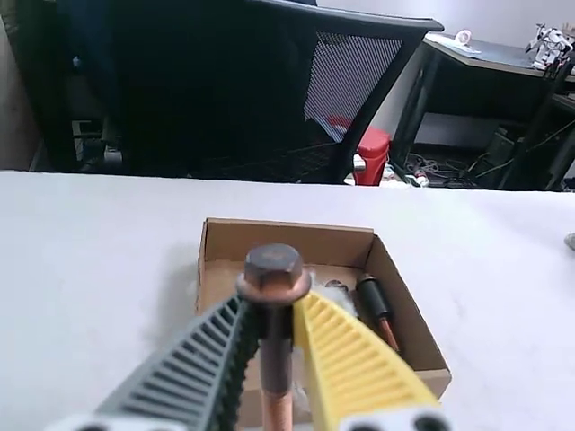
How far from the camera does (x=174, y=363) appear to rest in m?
0.095

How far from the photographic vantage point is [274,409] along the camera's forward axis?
0.130 meters

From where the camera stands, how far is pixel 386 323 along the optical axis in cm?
31.9

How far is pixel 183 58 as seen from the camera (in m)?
0.586

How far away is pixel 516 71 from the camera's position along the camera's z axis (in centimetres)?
145.3

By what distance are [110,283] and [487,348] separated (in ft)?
0.999

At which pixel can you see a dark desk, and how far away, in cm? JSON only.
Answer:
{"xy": [503, 64], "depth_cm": 144.2}

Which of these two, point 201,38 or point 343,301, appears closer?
point 343,301

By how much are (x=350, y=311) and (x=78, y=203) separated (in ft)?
0.921

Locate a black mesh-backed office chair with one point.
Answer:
(349, 80)

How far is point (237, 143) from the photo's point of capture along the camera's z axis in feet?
2.259

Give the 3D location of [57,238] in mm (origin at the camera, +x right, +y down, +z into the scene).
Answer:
(-198, 19, 351)

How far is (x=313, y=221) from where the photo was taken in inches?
17.36

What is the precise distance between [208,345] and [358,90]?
609 millimetres

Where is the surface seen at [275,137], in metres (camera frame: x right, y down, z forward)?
(-0.022, -0.133, 0.689)

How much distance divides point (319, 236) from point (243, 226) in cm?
6.7

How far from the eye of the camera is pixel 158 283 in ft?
1.071

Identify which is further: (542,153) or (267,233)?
(542,153)

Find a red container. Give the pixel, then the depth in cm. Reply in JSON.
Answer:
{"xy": [370, 143], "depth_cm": 133.8}

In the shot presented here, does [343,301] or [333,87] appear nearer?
[343,301]
